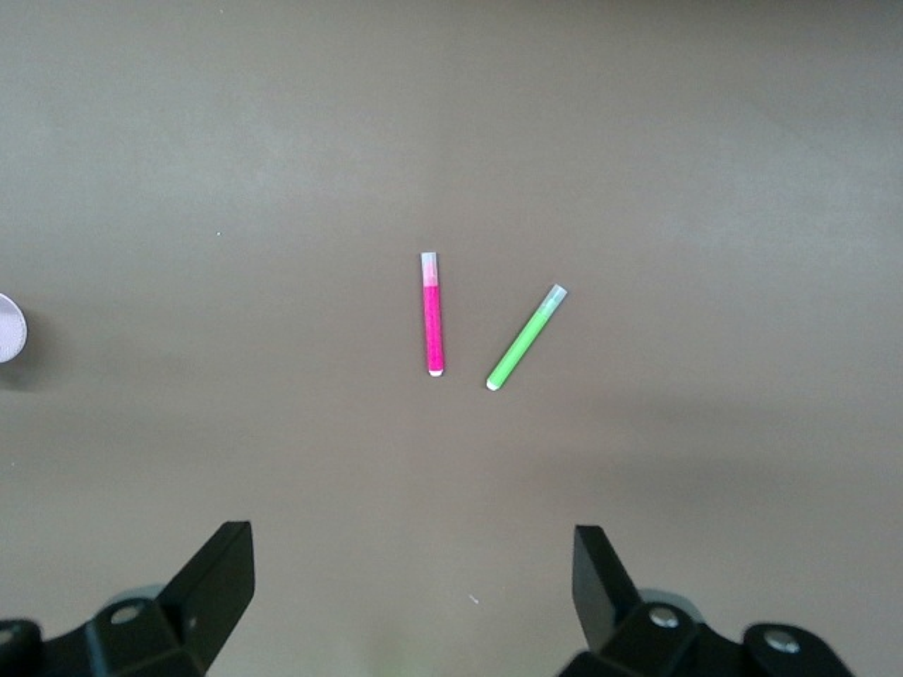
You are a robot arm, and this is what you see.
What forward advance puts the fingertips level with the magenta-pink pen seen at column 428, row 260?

42.9 centimetres

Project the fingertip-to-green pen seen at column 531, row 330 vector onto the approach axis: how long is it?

42.4 centimetres

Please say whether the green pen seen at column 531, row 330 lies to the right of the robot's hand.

yes

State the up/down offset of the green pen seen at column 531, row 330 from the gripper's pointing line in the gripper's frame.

up by 2.1 centimetres

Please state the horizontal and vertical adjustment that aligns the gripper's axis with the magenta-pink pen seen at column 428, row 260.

left by 1.3 centimetres, up by 9.6 centimetres

